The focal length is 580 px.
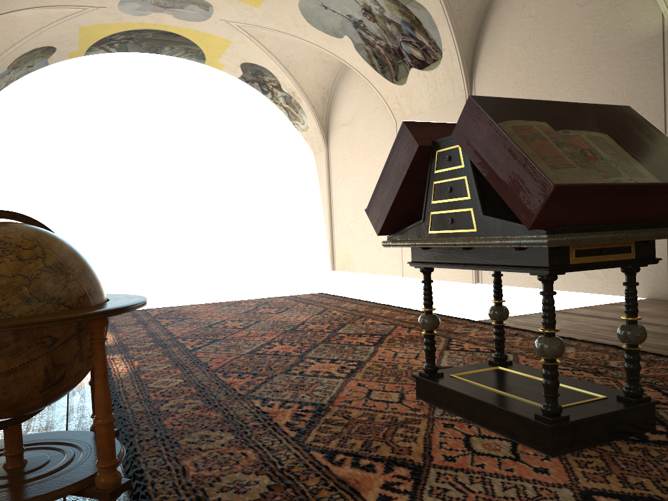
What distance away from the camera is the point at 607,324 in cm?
703

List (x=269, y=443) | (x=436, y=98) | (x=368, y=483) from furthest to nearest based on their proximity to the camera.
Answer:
(x=436, y=98)
(x=269, y=443)
(x=368, y=483)

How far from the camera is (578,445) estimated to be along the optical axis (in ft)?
10.2

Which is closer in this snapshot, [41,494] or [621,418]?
[41,494]

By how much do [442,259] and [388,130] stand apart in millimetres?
12923

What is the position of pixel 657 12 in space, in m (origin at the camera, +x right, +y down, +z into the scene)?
(4.88, -3.76, 8.73)

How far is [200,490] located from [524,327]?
5237mm

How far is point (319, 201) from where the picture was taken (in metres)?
20.8

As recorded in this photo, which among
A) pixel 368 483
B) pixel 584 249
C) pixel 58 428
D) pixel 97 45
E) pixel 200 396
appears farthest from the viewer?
pixel 97 45

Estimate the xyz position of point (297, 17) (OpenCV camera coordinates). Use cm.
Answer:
(-93, -628, 1484)

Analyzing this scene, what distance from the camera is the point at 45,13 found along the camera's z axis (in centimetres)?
1433

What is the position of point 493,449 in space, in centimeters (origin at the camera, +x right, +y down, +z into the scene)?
(88, 104, 320)

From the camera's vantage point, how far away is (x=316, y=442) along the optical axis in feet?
11.3

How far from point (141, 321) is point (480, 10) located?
923cm

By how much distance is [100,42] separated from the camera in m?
17.3

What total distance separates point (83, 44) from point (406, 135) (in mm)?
16481

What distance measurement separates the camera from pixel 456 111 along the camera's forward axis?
43.2ft

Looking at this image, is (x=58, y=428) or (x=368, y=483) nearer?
(x=368, y=483)

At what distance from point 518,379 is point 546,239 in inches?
59.6

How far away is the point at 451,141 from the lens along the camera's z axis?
347 centimetres

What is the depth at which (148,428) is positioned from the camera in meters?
3.84

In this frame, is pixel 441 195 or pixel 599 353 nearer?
pixel 441 195

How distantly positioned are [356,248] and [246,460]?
50.6 feet
